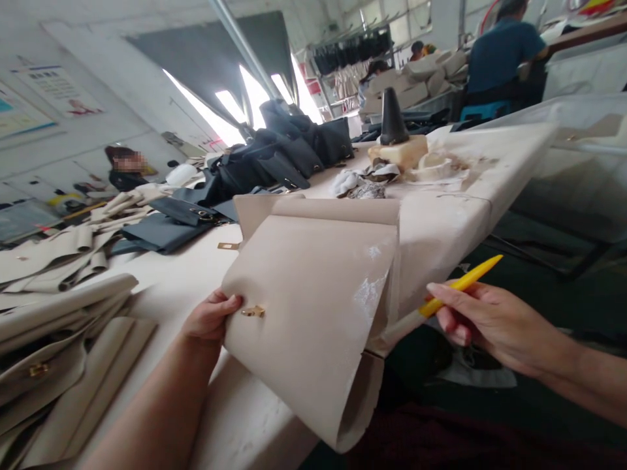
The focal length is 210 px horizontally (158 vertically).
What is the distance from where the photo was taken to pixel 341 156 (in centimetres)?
86.8

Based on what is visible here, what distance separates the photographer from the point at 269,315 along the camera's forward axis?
0.728 ft

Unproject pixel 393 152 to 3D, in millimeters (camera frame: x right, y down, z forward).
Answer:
(198, -267, 490)

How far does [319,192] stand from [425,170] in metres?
0.34

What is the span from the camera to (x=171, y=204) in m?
0.77

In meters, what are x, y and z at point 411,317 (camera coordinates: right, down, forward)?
(0.099, 0.109, 0.196)

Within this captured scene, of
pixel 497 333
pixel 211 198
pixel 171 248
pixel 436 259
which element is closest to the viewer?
pixel 497 333

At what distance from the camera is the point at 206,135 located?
14.672 feet

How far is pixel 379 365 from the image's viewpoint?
0.668ft

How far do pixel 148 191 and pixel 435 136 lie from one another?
77.09 inches

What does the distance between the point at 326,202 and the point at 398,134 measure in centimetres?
34.4

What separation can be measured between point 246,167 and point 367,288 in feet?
2.85

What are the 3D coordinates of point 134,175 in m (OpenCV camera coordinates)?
(-1.748, -0.781, 2.310)

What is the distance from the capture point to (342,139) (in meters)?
0.83

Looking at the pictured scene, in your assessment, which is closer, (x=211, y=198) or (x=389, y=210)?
(x=389, y=210)

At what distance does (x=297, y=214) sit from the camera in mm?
315

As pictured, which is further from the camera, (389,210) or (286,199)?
(286,199)

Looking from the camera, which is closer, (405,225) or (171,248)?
(405,225)

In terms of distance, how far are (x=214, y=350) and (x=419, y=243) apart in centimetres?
35.7

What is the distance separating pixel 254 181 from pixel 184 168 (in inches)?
38.90

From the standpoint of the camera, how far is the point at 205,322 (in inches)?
10.66

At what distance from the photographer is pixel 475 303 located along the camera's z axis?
0.542ft

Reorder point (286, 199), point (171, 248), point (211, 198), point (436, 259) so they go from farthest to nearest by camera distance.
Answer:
point (211, 198), point (171, 248), point (286, 199), point (436, 259)
